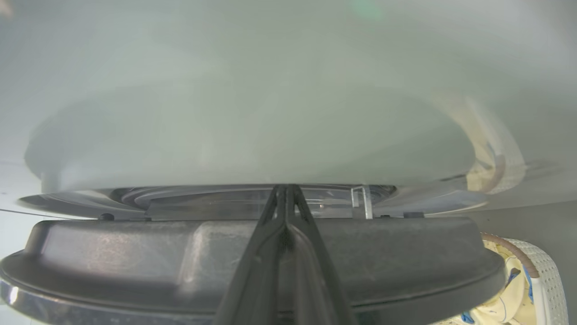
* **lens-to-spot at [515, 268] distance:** 336 mm.
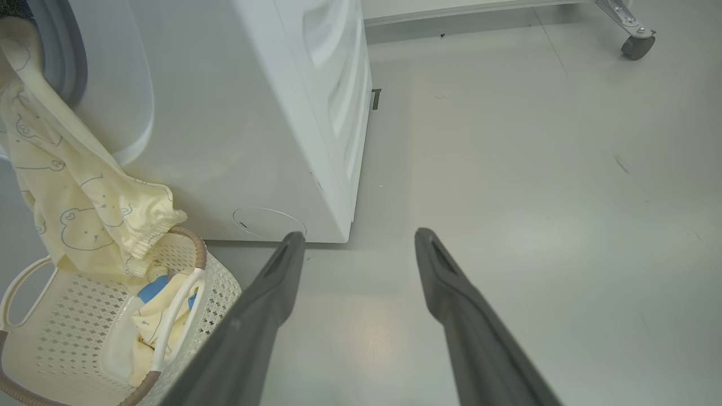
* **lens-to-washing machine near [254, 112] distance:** 230 mm.
